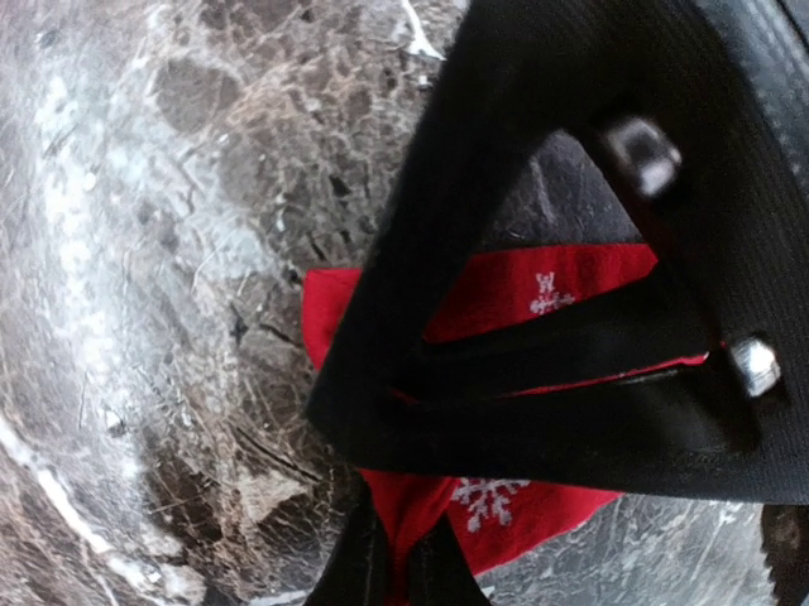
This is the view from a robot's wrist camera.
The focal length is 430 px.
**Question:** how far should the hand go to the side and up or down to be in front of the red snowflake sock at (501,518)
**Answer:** right by 2.8 centimetres, then down by 0.6 centimetres

